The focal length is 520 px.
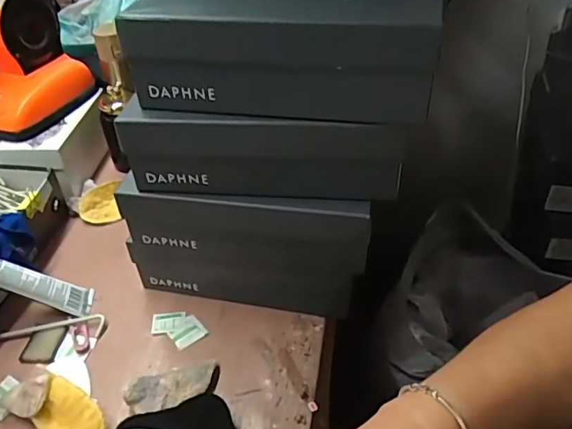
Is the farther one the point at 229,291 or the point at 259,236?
the point at 229,291

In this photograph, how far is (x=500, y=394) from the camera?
1.118 ft

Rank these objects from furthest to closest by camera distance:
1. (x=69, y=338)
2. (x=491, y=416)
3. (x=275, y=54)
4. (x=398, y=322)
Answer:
(x=398, y=322) > (x=69, y=338) > (x=275, y=54) > (x=491, y=416)

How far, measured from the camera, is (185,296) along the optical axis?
28.07 inches

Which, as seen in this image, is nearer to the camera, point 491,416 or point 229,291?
point 491,416

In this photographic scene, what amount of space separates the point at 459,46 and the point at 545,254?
381mm

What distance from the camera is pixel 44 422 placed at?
22.25 inches

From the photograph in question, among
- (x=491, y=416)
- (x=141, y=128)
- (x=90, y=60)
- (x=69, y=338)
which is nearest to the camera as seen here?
(x=491, y=416)

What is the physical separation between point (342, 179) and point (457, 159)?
0.61 m

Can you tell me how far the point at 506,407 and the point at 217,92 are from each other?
0.36m

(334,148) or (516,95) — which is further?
(516,95)

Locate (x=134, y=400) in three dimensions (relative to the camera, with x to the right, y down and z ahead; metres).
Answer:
(-0.174, 0.214, 0.583)

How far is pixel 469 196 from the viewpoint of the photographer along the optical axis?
114.4cm

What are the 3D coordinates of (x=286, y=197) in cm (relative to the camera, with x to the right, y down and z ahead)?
(0.0, -1.8, 56.9)

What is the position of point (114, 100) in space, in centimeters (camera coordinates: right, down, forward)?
(-29.5, -19.5, 87.2)

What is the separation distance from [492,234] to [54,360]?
0.71 m

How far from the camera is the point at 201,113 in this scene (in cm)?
52.2

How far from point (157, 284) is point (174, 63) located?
34.2 cm

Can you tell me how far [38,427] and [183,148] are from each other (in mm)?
353

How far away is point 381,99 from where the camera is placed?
1.570 feet

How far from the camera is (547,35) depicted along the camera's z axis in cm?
100.5

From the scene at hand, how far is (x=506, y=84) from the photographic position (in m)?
0.99

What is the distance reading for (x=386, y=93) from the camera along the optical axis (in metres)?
0.47
